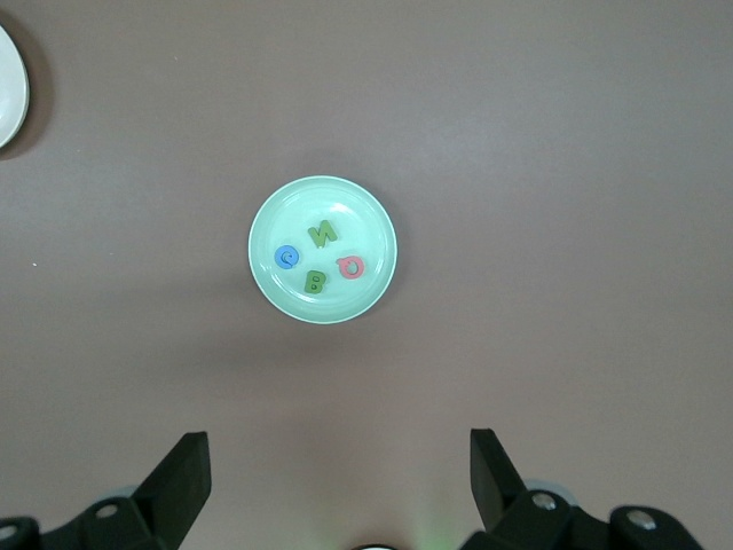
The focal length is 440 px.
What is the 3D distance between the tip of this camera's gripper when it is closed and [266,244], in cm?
47.3

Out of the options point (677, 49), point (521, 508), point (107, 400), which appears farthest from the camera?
point (107, 400)

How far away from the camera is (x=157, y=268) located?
0.624m

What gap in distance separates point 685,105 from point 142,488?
714 millimetres

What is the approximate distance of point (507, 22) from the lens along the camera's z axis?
56.1 centimetres

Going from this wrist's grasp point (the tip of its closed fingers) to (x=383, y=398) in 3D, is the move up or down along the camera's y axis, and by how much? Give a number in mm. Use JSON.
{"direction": "down", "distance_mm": 118}

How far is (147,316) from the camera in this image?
0.637 meters

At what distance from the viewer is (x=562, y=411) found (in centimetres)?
64.7

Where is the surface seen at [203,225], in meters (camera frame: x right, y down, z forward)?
(-0.230, -0.072, 0.613)

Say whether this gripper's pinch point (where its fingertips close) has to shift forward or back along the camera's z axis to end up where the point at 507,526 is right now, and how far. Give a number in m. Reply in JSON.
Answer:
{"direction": "back", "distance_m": 0.067}

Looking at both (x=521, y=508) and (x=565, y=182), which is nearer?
(x=521, y=508)

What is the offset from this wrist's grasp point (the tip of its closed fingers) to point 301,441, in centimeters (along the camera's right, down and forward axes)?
(-9.0, 18.8, 50.0)

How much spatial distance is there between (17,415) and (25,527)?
0.749 metres

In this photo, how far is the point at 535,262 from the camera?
61.1 cm

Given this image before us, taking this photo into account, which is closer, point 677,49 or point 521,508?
point 521,508

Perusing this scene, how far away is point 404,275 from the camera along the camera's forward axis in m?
0.618

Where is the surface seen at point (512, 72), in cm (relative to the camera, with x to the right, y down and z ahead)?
(18.6, -26.5, 57.1)

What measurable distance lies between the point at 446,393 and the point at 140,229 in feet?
1.617

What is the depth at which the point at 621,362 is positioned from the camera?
0.632 metres

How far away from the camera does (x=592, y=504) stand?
0.672 meters

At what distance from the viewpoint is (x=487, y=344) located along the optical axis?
2.073ft

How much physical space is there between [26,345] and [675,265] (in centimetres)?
93.7

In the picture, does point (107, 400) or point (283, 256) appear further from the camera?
point (107, 400)

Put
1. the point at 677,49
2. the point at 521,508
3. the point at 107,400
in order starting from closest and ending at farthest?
the point at 521,508
the point at 677,49
the point at 107,400

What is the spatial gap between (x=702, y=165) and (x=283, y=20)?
0.584m

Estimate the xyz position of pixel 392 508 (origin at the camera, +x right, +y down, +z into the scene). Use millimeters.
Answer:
(36, 357, 679)

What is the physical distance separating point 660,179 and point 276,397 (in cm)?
61.3
